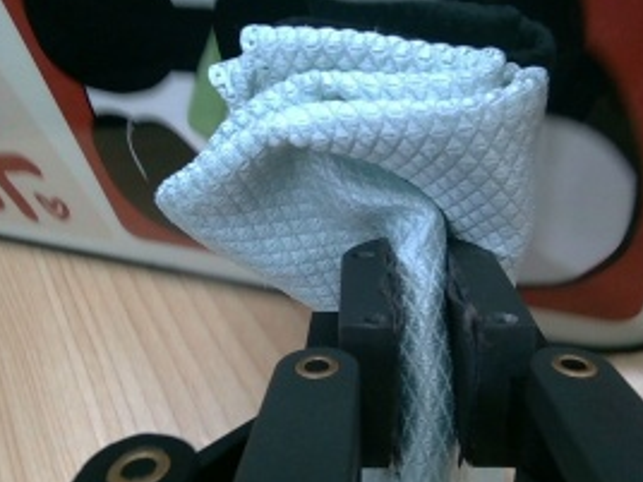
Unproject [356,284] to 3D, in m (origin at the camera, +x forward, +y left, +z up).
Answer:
(0.083, -0.006, -0.007)

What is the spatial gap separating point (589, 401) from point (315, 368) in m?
0.035

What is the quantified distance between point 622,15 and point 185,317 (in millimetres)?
143

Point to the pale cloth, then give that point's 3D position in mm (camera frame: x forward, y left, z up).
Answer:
[368,157], at (84, -8, 14)

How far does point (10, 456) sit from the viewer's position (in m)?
0.168

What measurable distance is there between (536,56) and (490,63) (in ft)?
0.040

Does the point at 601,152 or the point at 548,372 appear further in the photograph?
the point at 601,152

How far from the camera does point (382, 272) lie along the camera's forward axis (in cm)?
8.5

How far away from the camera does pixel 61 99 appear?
0.429ft

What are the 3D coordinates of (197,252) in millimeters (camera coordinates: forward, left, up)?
(159, 36, -4)

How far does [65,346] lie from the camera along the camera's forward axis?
182 millimetres

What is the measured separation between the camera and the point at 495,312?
0.237 ft

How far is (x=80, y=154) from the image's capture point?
0.474 ft

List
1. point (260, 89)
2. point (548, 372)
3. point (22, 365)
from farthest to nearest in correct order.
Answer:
point (22, 365) > point (260, 89) > point (548, 372)

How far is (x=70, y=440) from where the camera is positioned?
0.537 ft

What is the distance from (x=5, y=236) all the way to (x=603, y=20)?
206mm

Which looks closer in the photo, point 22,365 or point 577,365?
point 577,365

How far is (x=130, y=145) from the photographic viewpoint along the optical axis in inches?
5.24
